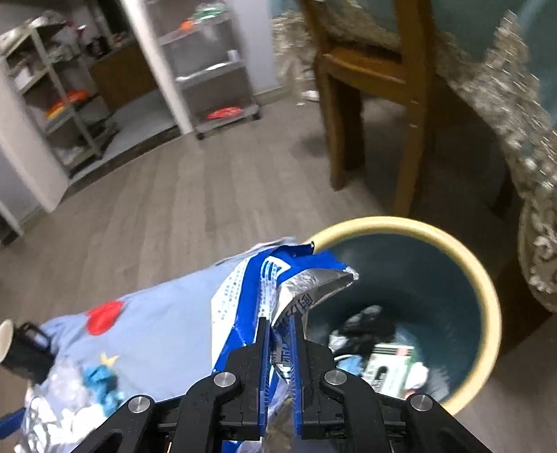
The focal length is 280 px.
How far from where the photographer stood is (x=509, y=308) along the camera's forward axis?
0.257 meters

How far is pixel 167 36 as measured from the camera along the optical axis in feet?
3.151

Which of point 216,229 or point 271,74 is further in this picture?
point 271,74

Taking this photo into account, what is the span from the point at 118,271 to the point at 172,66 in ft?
3.247

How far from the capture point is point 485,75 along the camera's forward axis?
0.677 feet

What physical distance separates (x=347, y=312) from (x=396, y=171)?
1.785ft

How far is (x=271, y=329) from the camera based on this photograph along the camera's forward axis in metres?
0.111

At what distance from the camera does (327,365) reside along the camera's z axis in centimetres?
8.4

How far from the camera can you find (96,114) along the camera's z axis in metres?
1.987

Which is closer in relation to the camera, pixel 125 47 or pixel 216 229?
pixel 216 229

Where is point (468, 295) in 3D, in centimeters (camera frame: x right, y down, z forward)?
(22.6, 7.5, 26.7)

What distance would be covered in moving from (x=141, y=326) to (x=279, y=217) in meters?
0.510

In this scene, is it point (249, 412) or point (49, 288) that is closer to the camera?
point (249, 412)

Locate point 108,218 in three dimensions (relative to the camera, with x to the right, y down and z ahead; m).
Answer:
(-0.762, -0.055, 1.080)

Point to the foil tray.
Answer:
(32, 432)

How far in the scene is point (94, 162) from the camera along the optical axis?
1.751 metres

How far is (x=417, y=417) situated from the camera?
2.16 inches

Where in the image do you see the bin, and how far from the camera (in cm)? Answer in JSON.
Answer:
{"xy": [484, 292], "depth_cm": 23.6}

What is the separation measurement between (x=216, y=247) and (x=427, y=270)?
0.574m
